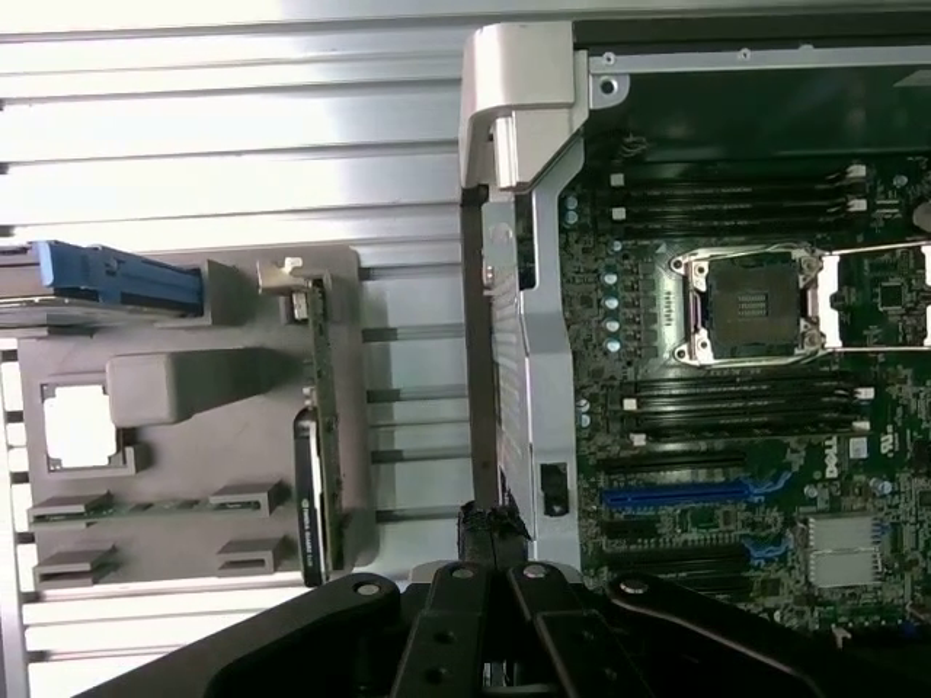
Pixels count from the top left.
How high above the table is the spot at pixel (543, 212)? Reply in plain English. The spot at pixel (543, 212) is 15.2 cm above the table.
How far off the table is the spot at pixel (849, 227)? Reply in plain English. Measured up from the table, the spot at pixel (849, 227) is at 2.0 cm.
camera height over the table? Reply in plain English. The lens's height over the table is 37.2 cm.
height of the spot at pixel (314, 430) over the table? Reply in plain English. The spot at pixel (314, 430) is 8.0 cm above the table.
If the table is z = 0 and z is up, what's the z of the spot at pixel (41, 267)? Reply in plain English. The spot at pixel (41, 267) is 16.4 cm above the table.
